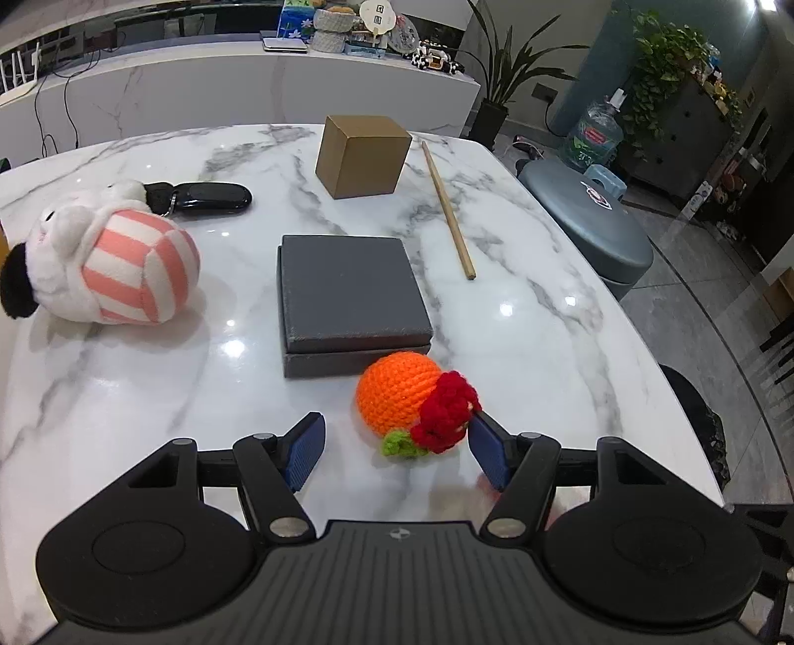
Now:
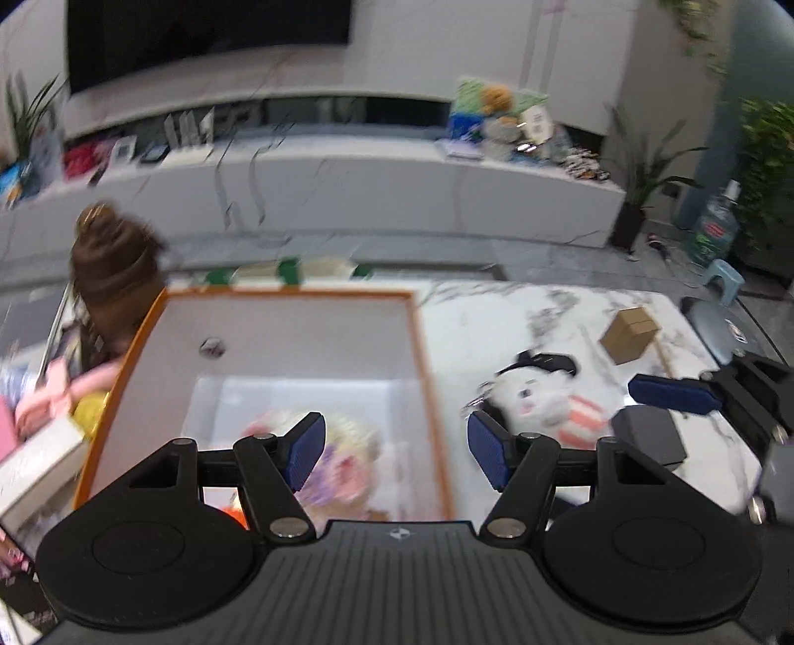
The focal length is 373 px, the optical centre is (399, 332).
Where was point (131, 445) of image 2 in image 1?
out of view
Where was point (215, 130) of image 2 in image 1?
[41, 64]
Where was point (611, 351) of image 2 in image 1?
[330, 177]
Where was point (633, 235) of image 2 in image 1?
[495, 132]
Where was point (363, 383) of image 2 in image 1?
out of view
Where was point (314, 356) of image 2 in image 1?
out of view
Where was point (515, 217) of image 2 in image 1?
[346, 109]
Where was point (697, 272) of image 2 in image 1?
[573, 176]
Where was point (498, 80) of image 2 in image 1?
out of view
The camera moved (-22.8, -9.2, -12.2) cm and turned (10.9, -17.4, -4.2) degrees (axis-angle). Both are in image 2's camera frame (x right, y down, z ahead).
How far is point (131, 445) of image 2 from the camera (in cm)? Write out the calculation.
Same point in image 1: out of view, so can't triangulate
Depth ≈ 20.2 cm
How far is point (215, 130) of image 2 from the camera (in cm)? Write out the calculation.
Same point in image 1: (41, 64)
Lens distortion: too large to triangulate
Depth ≈ 114.6 cm
